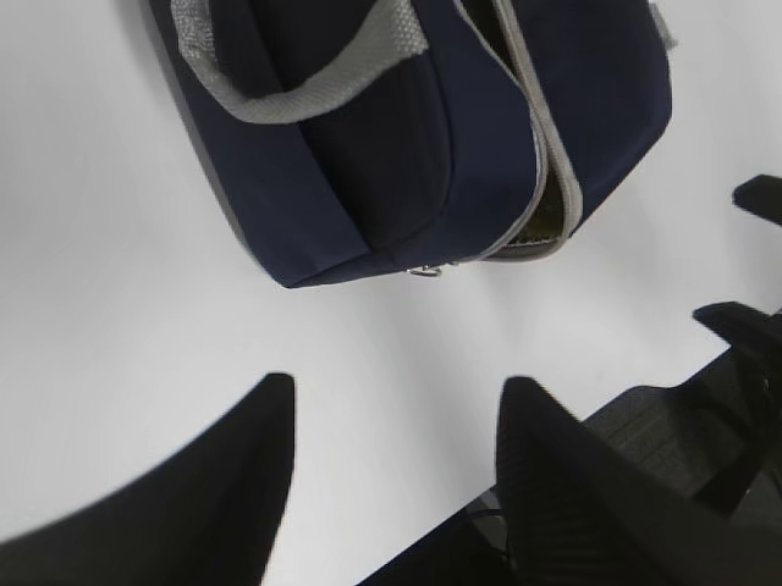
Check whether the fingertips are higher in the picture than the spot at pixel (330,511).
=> yes
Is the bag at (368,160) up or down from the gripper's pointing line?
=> up
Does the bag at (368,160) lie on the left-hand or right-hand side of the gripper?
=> left
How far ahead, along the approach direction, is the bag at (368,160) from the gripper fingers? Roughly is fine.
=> roughly 12 centimetres
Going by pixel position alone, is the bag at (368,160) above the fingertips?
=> yes
